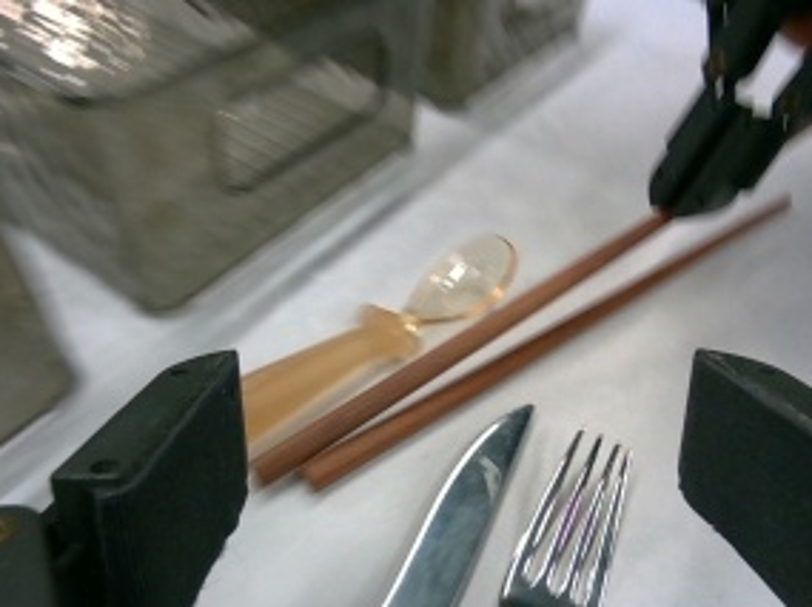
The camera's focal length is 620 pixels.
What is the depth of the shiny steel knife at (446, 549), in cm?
15.8
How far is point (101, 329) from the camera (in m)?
0.20
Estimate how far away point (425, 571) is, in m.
0.16
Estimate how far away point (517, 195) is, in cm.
27.0
